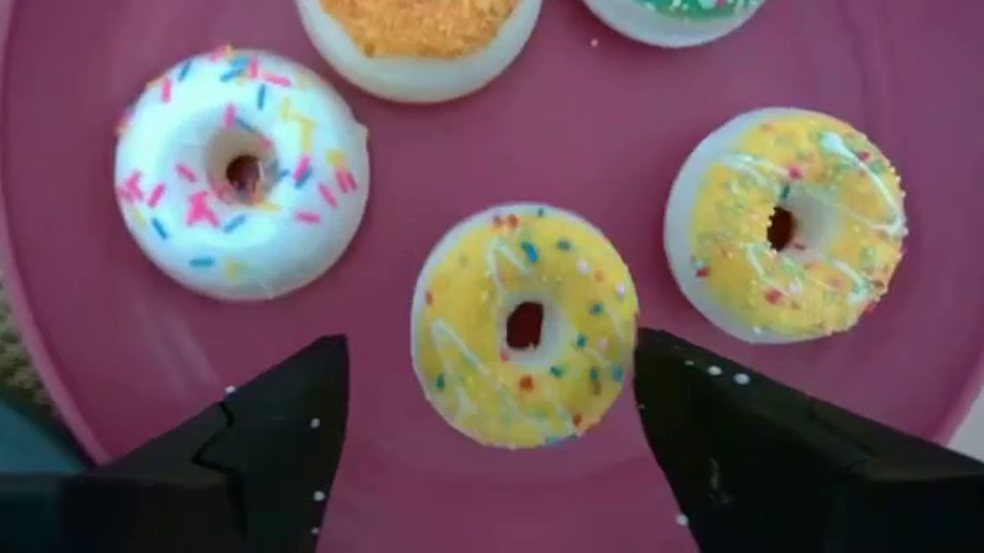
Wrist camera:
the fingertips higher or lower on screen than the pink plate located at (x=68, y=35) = lower
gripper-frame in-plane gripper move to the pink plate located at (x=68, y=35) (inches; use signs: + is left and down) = [3.1, -2.3]
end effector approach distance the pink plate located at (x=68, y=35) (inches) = 0.5
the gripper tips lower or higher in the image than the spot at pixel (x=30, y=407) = higher
